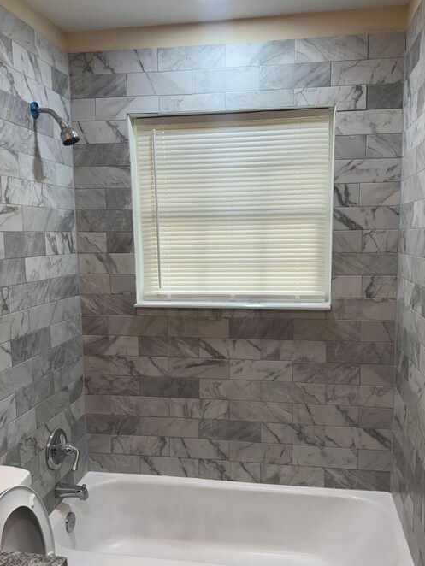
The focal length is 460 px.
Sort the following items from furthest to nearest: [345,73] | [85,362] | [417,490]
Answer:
[85,362] → [345,73] → [417,490]

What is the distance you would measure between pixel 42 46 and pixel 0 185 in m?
0.75

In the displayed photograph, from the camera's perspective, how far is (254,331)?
7.64 ft

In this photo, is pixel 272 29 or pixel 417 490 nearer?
pixel 417 490

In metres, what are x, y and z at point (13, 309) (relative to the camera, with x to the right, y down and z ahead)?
(-0.82, 0.11, 1.90)

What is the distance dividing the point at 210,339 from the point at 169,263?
46 centimetres

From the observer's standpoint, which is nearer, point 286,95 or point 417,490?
point 417,490

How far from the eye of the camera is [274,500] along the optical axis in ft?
7.60

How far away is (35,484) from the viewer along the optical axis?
2015mm

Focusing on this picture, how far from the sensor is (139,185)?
2.45 m

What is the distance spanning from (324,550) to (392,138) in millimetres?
2024

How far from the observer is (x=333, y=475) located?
2.31 m

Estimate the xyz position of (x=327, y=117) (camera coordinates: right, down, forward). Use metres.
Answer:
(0.56, -0.81, 2.22)

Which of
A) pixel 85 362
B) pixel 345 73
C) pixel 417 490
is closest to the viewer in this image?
pixel 417 490

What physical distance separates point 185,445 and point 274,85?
1.89 meters

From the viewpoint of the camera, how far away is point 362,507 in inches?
86.7

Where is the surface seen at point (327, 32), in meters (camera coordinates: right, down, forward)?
(0.53, -1.16, 2.12)

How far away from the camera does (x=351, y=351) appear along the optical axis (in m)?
2.25

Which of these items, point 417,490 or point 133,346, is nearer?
point 417,490

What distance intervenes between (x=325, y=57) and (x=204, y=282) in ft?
4.03

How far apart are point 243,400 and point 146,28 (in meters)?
1.93

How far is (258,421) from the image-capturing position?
93.0 inches

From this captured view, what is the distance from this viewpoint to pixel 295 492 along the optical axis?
2299mm
